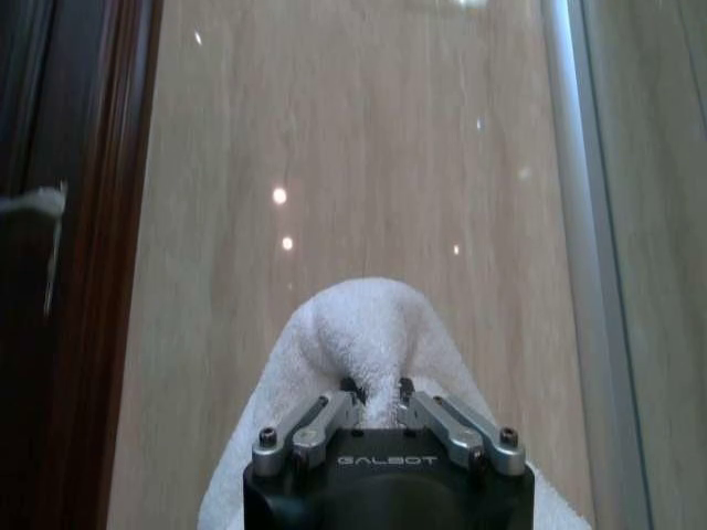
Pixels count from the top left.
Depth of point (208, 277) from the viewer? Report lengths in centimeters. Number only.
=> 34.1
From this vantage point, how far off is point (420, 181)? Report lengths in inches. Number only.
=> 15.5
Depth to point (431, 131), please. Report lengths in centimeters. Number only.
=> 40.7
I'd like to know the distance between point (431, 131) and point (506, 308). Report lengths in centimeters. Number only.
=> 16.9
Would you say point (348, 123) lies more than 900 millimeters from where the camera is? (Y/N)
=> N
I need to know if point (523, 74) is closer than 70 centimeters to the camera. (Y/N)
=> Y
